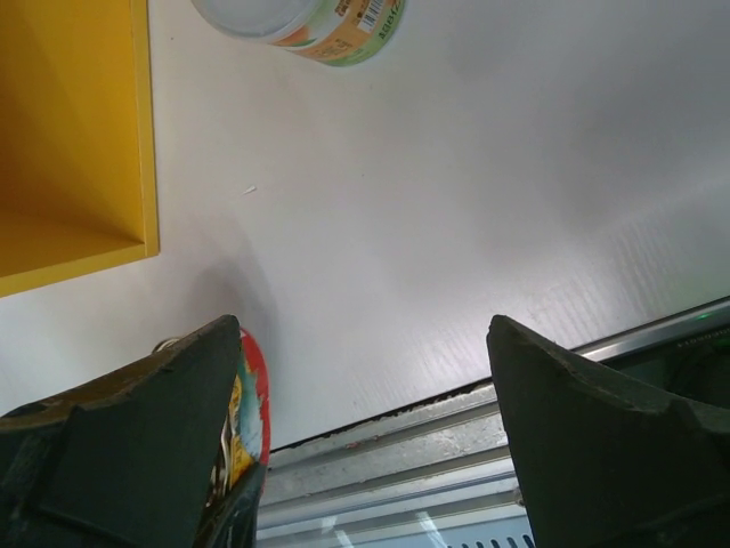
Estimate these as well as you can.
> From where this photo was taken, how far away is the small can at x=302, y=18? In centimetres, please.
17.4 cm from the camera.
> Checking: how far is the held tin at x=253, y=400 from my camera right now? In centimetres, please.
The held tin at x=253, y=400 sits about 28.2 cm away.
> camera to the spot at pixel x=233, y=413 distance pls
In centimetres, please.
That's 26.6 cm.
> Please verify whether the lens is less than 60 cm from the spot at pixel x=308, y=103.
Yes
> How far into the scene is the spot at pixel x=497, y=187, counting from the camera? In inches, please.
I'd estimate 9.3 in.
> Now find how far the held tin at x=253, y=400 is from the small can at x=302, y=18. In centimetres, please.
roughly 21.5 cm
